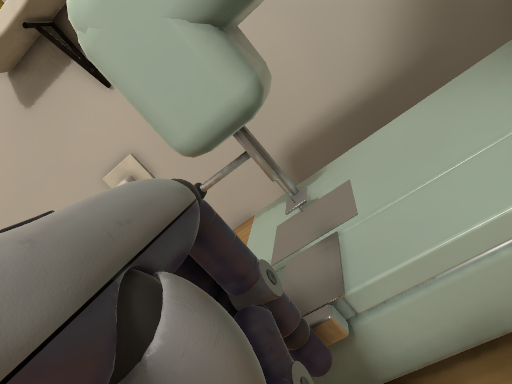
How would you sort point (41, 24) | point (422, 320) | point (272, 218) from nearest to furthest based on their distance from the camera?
point (422, 320) < point (272, 218) < point (41, 24)

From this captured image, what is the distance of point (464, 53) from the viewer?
483 millimetres

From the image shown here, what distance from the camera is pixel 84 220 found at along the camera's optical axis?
0.083 m

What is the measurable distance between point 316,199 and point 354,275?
11.5 cm

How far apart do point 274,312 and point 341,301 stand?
0.048 m

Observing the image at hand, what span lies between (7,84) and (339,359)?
0.620m

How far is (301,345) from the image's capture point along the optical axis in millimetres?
163

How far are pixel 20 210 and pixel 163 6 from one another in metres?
0.621

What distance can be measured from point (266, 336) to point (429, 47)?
0.476m

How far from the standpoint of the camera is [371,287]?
0.182m

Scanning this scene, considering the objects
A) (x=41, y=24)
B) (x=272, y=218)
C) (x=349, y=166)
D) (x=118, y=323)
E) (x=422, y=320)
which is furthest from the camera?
(x=41, y=24)

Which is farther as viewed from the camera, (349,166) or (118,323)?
(349,166)

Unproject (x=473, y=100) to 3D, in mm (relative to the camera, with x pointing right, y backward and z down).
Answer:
(143, -252, -60)

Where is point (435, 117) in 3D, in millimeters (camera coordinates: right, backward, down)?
(127, -271, -53)

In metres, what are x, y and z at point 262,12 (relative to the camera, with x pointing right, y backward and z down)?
(0.008, -0.493, -0.232)

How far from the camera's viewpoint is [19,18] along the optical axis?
46.5 cm

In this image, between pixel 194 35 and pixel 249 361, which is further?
pixel 194 35

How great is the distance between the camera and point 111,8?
0.203 meters

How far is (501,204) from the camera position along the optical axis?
16.2cm

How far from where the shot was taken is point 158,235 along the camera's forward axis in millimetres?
97

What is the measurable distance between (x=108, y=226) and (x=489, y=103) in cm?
23.9

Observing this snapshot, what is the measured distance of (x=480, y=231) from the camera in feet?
0.534

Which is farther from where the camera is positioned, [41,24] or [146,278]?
[41,24]
